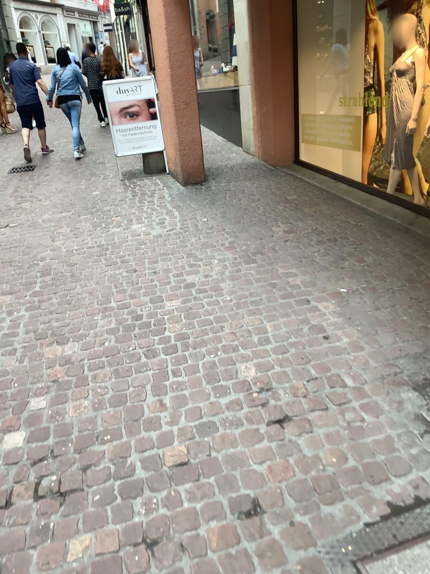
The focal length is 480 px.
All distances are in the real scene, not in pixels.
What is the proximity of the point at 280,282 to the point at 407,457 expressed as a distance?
1.56 metres

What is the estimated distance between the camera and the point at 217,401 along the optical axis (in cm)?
225

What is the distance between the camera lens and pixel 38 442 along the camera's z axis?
6.90 feet

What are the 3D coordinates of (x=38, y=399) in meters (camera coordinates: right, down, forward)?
(-0.88, 0.59, 2.37)

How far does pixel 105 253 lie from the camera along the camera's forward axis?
398 cm

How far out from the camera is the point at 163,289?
3.32 metres

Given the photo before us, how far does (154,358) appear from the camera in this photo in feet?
8.52

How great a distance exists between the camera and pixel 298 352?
254 cm

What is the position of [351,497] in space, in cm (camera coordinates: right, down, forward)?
(50, 79, 174)

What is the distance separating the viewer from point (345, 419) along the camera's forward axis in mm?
2078

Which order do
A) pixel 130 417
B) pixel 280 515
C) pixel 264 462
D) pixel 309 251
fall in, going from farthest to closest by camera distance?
pixel 309 251, pixel 130 417, pixel 264 462, pixel 280 515

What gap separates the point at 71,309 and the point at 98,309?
191mm

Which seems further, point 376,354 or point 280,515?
point 376,354

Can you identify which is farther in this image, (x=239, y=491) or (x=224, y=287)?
(x=224, y=287)

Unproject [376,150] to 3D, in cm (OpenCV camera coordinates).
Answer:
(164, -131, 479)

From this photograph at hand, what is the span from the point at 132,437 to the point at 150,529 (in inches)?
18.3

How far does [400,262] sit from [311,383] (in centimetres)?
149

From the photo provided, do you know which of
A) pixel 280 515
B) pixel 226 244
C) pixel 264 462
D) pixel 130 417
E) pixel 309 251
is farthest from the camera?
pixel 226 244

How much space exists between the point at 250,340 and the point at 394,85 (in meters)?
3.19

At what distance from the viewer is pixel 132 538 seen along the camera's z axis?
166cm

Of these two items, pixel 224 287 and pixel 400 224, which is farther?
pixel 400 224

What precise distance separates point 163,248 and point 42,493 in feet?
7.76

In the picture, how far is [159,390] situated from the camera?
2.36m
